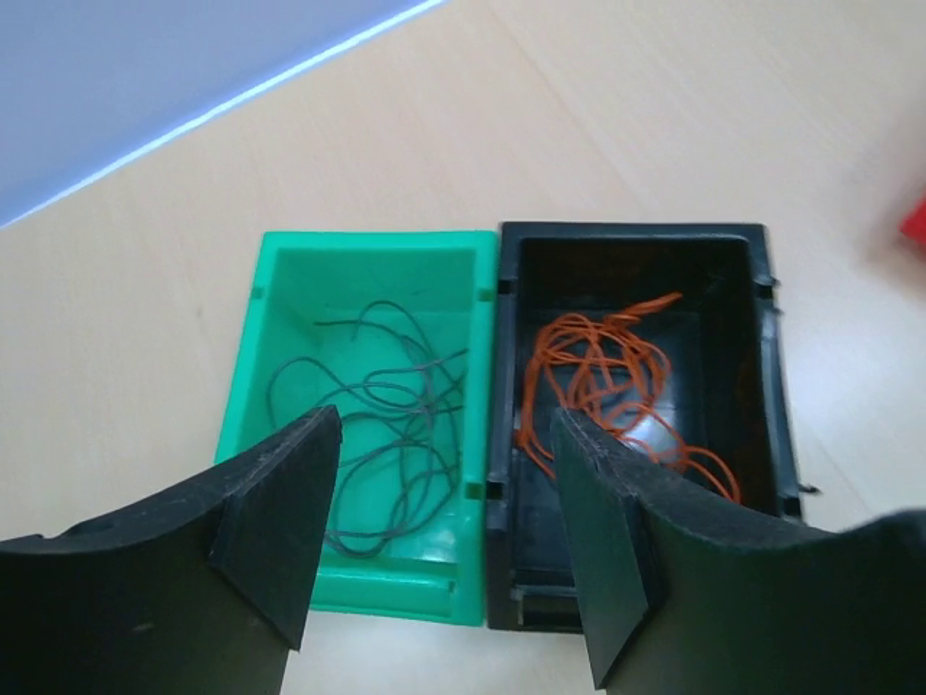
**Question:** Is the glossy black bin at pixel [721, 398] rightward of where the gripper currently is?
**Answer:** Yes.

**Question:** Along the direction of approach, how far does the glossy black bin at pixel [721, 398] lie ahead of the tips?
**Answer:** 8 centimetres.

